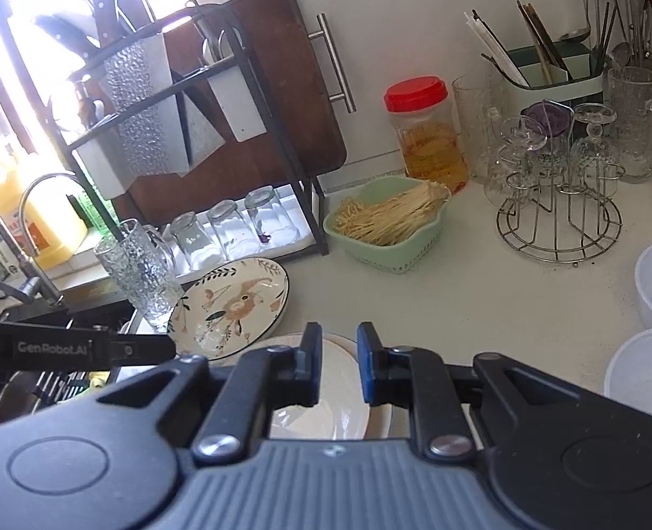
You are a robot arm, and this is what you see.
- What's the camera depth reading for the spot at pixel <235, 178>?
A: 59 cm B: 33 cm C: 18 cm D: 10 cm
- A
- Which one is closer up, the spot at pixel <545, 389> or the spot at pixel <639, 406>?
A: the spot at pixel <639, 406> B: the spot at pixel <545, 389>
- B
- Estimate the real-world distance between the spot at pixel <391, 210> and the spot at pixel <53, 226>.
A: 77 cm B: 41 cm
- A
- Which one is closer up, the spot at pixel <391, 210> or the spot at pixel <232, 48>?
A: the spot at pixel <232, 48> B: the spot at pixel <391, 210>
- A
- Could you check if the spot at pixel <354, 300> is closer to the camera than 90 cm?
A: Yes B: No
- A
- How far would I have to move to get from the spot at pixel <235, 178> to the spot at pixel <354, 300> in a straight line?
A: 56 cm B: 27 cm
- B
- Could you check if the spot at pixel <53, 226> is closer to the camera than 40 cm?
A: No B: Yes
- A
